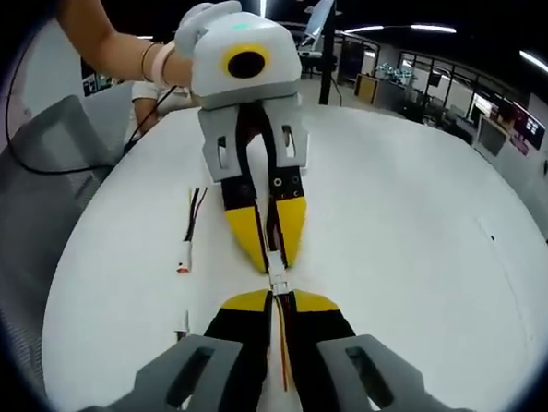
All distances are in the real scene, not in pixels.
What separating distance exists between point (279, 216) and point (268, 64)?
0.322ft

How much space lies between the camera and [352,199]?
7.73 inches

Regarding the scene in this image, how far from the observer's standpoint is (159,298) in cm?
11.3

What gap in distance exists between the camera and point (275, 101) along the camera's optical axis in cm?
13.1

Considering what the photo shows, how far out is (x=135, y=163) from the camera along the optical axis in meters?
0.246

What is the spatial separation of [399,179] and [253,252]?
229mm

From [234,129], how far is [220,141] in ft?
0.046

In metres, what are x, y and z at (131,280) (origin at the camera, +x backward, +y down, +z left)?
(-0.119, 0.060, 0.116)

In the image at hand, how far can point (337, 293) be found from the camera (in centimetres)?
12.4

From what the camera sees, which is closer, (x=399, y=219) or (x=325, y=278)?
(x=325, y=278)

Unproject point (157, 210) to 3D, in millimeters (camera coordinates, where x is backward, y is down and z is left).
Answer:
(-177, 4, 121)

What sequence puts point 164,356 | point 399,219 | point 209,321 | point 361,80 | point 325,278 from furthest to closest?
point 361,80, point 399,219, point 325,278, point 209,321, point 164,356

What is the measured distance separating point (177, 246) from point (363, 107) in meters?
4.224

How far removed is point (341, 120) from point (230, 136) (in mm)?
354

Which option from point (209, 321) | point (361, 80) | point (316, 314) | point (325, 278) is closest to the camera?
point (316, 314)

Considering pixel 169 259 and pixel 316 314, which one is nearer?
pixel 316 314

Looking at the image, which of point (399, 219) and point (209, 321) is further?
point (399, 219)

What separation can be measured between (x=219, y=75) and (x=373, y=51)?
6.108 meters

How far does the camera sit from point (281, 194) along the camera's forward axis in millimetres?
129

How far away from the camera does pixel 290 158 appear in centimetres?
13.3

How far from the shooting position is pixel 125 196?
19.1cm

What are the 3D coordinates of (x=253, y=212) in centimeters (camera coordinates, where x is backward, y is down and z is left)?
(-12.7, 0.5, 1.3)

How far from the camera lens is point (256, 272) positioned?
0.135m
